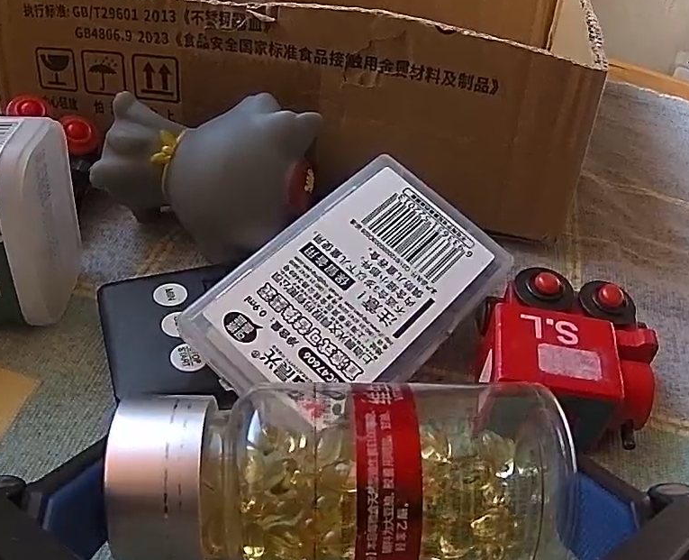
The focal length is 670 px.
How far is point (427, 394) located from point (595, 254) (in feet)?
0.522

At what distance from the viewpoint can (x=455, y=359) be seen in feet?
0.662

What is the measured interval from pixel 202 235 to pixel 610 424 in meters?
0.139

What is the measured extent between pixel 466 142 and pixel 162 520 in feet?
0.557

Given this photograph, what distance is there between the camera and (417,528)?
0.354 feet

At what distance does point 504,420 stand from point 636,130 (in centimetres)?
30.9

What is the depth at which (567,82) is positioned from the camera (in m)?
0.208

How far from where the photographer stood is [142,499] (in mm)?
105

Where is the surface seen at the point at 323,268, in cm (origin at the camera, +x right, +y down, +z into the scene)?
(-0.6, -0.3, 18.7)

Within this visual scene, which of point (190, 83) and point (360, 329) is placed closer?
point (360, 329)

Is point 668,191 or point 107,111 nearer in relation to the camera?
point 107,111

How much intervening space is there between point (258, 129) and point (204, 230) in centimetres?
3.7

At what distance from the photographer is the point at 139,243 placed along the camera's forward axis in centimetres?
23.7

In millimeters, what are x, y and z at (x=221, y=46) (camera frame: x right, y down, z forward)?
(-44, -84, 230)

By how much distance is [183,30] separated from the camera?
9.00 inches

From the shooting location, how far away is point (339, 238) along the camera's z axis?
0.192 m

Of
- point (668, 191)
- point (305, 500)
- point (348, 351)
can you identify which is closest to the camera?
point (305, 500)

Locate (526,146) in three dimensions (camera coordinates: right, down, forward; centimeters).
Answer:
(6.3, -4.6, 22.4)

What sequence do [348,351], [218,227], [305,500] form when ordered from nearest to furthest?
[305,500] → [348,351] → [218,227]

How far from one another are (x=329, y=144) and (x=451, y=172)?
46mm

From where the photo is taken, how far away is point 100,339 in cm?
19.6

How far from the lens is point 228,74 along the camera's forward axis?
23.5cm
